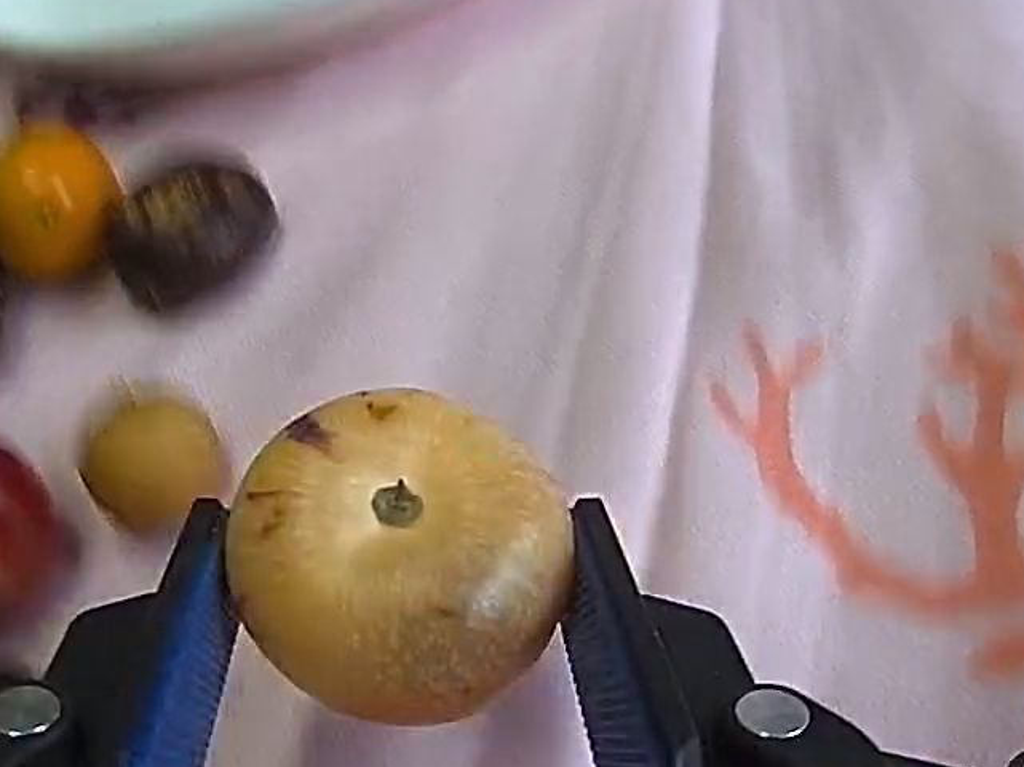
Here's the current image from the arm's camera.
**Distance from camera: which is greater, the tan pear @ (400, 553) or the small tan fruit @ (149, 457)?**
The small tan fruit.

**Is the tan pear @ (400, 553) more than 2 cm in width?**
Yep.

